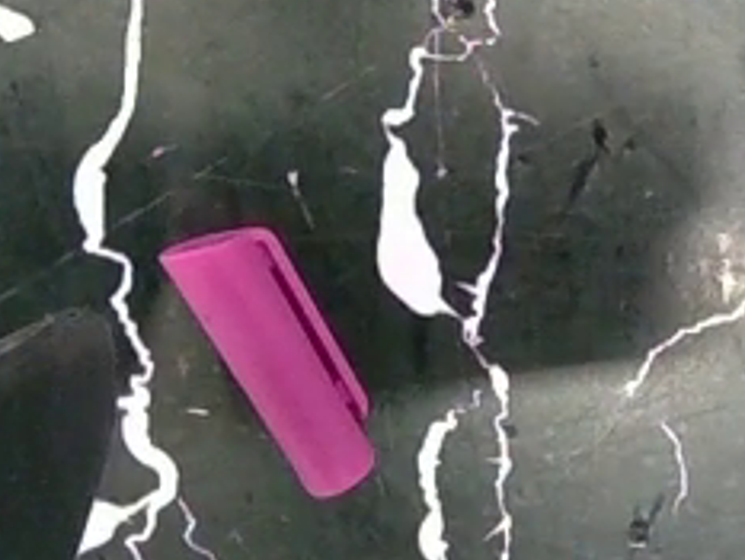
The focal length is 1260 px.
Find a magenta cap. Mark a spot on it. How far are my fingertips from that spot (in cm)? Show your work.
Where the fingertips would meet: at (480, 336), depth ≈ 14.9 cm
Magenta cap: at (266, 356), depth ≈ 17.4 cm
Forward = object depth - fingertip depth = 17.4 - 14.9 = 2.5 cm
Right of the fingertips ≈ -3.1 cm
Down from the fingertips ≈ 0.6 cm
Distance = √(forward² + right² + down²) = √(2.5² + (-3.1)² + 0.6²) = 4.0 cm
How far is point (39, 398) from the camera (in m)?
0.124
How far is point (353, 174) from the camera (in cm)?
18.0
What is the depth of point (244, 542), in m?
0.190
